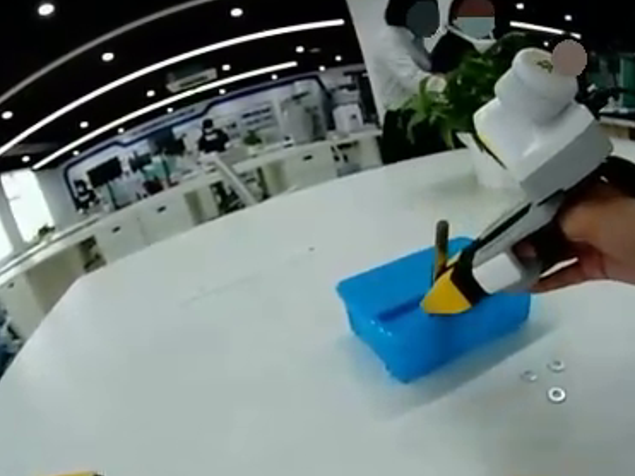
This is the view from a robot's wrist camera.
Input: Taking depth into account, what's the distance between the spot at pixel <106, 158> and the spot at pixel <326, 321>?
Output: 18.4 feet.
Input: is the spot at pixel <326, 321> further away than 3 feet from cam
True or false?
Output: False.
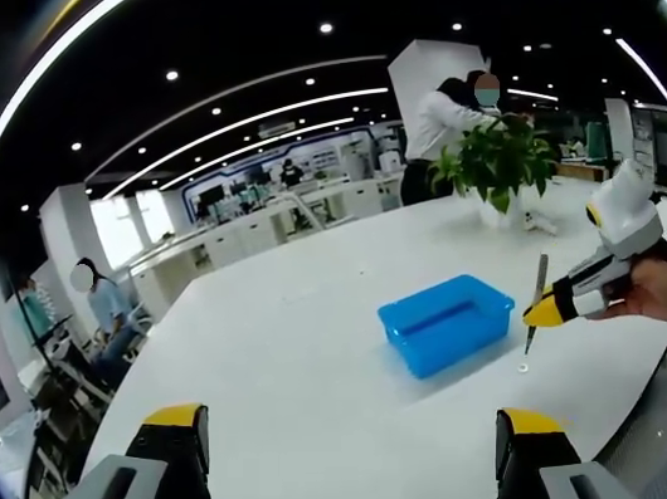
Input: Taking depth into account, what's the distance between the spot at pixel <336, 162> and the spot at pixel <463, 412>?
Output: 17.1 feet.
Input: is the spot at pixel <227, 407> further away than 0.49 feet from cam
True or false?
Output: True.
